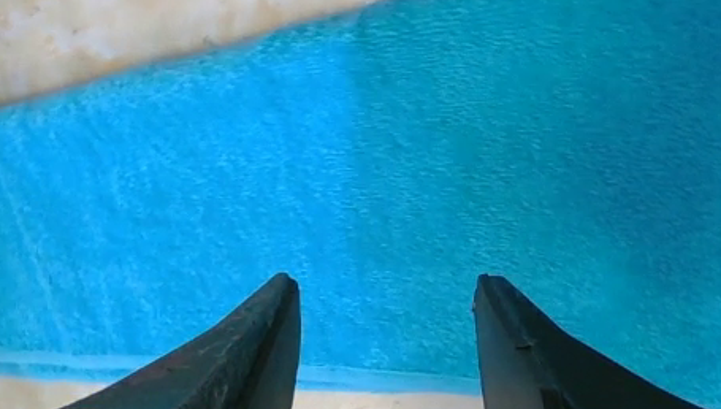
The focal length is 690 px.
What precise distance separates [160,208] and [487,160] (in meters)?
0.131

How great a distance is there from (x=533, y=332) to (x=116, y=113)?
198 millimetres

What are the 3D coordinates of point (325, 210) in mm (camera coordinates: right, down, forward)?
(-11, 2, 220)

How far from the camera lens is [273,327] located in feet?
0.374

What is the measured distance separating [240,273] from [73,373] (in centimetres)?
13.4

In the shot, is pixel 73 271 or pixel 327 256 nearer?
pixel 327 256

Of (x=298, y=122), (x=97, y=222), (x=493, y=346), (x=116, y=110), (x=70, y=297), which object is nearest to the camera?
(x=493, y=346)

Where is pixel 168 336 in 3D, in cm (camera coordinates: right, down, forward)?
(-7.7, 5.3, 28.3)

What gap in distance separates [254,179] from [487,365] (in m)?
0.125

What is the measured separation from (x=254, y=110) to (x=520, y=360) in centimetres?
14.7

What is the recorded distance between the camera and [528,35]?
17.0cm

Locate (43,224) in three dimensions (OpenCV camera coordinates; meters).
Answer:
(-0.134, 0.008, 0.300)

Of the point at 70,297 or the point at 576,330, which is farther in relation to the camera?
the point at 70,297

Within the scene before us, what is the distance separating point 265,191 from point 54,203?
112mm

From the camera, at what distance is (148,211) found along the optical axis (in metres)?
0.264

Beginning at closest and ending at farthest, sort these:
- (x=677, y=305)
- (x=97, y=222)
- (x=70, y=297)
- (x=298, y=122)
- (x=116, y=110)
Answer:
(x=677, y=305)
(x=298, y=122)
(x=116, y=110)
(x=97, y=222)
(x=70, y=297)

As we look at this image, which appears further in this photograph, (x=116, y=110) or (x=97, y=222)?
(x=97, y=222)

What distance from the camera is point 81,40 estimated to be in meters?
0.266

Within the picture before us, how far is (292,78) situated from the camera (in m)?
0.208

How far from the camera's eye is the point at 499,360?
110 millimetres

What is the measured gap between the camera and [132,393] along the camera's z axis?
3.36 inches

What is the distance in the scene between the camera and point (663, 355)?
0.592ft

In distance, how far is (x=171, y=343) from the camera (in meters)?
0.283
